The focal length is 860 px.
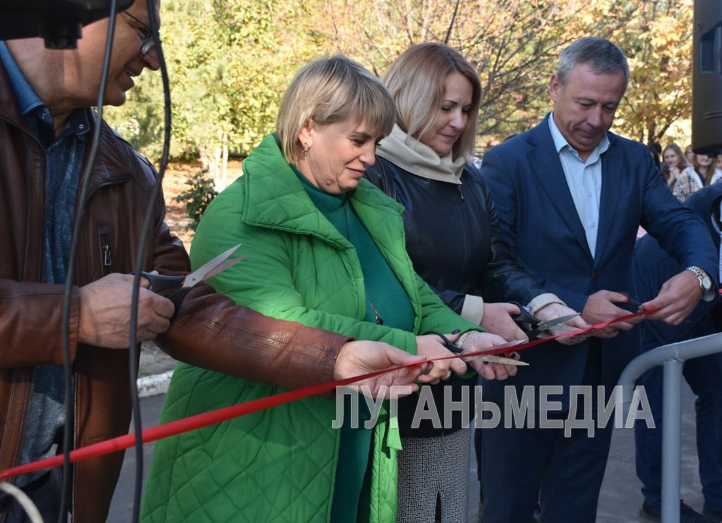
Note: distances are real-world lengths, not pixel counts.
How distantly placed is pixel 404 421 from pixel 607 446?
121 centimetres

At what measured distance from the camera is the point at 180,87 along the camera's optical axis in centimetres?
1770

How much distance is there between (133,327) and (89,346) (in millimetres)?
433

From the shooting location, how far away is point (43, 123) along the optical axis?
6.70 ft

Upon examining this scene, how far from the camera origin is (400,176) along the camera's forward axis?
327 centimetres

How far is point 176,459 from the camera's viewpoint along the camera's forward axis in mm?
2439

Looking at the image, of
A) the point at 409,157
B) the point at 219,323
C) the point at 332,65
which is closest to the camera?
the point at 219,323

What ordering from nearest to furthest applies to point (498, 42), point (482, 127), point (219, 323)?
point (219, 323) → point (498, 42) → point (482, 127)

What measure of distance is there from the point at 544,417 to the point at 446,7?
6.15 metres

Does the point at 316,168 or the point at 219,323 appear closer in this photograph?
the point at 219,323

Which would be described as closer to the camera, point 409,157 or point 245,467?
point 245,467

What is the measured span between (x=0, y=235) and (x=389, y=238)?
124 centimetres

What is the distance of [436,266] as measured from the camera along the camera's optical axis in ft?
10.5

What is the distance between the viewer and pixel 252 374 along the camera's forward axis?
2217 mm

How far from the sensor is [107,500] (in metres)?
2.25

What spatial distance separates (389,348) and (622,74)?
212 cm

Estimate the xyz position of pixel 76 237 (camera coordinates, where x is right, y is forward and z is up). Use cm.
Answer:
(-57, 172, 5)

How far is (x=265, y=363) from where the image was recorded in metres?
2.20

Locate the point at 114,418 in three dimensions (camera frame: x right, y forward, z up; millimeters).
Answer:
(-635, 2215, -406)

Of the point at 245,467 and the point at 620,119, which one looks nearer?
the point at 245,467

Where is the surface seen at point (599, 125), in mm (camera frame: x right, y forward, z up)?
(1032, 3721, 588)

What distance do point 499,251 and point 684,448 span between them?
3.49 meters

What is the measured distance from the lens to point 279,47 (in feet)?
49.6
